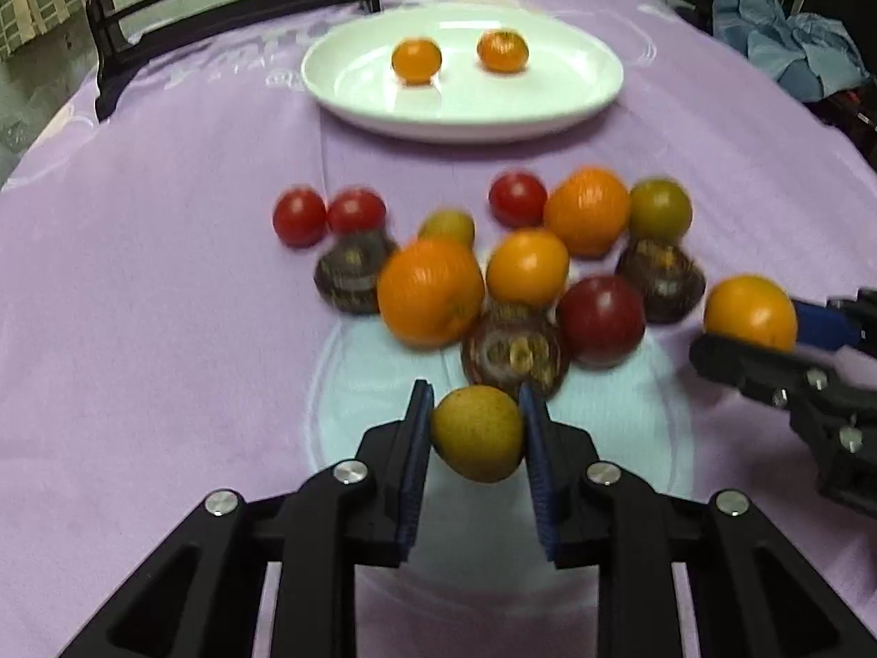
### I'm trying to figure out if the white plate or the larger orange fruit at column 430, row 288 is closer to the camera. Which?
larger orange fruit

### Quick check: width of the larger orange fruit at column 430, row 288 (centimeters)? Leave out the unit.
4.2

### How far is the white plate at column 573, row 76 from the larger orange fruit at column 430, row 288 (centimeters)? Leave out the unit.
26.6

